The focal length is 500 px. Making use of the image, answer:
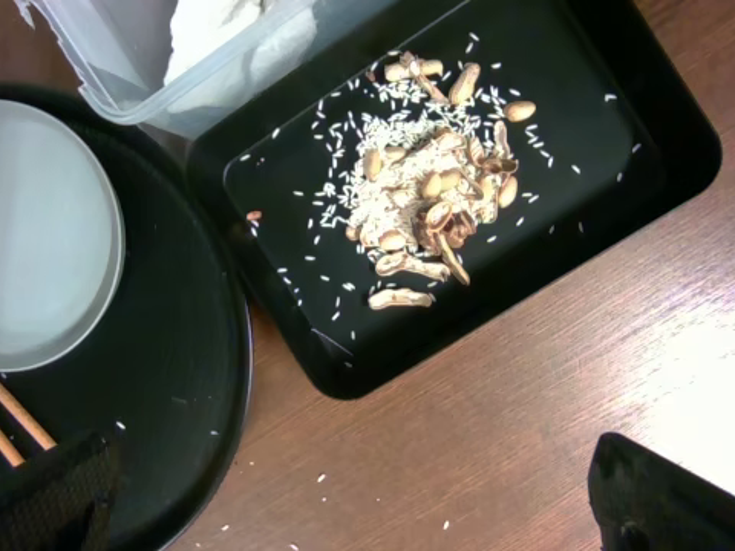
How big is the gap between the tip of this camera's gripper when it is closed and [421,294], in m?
0.24

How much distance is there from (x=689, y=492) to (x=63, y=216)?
387mm

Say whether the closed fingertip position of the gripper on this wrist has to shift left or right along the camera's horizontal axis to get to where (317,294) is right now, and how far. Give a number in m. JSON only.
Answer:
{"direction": "left", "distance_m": 0.030}

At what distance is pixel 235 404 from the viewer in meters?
0.34

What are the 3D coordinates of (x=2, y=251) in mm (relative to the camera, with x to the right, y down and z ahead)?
(-267, -17, 351)

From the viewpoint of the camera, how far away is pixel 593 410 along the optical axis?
32.5cm

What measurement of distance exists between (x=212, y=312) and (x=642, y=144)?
30.0 cm

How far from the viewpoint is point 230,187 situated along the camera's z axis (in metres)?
0.34

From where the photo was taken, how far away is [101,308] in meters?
0.34

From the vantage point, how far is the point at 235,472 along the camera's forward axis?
1.140ft

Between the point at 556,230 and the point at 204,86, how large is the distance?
0.769 feet

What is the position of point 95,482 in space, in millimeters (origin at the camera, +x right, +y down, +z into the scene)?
(-48, 37, 86)

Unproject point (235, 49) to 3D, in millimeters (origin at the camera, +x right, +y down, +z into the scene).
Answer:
(-72, -122, 264)

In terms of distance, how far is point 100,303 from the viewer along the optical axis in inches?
13.38

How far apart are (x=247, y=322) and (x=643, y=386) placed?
25.9cm

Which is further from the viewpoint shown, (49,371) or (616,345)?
(49,371)

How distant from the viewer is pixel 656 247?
0.32 m

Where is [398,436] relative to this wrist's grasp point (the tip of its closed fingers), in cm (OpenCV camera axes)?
(2.4, 7.4, 24.1)

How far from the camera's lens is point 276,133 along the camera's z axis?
13.12 inches

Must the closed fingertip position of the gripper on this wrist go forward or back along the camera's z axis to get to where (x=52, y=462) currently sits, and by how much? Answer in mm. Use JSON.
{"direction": "back", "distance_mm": 20}

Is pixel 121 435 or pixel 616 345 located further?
pixel 121 435

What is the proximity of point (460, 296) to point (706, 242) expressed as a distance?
6.11 inches

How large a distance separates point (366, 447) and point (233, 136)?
0.23 m

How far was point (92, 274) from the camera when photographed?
34.6 cm

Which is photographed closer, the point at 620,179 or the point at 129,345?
the point at 620,179
